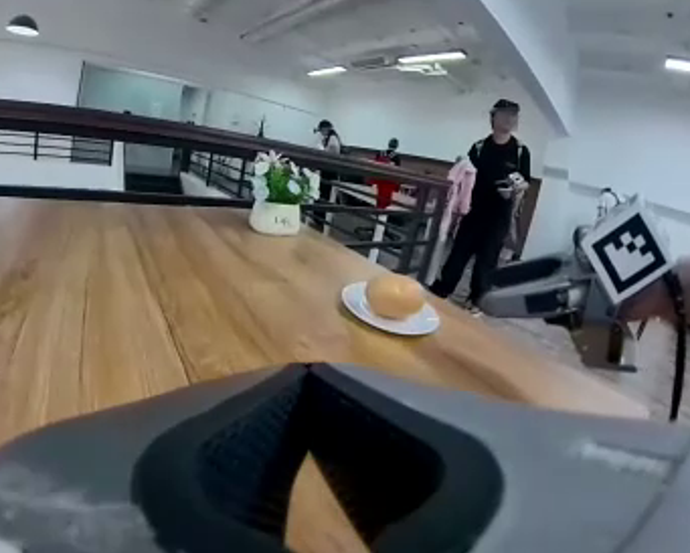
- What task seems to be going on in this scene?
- Handling food on a table with grippers
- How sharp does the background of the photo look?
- The background looks soft and somewhat blurry.
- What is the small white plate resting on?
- The plate is resting on a wooden table.
- how far away is the bun at pixel 391,296 from the camera in this shot
A rough figure will do.
- 0.4 m
- Work out how far the surface at 567,246 is from the camera's viewpoint. A rough figure will do.
- 4.2 m
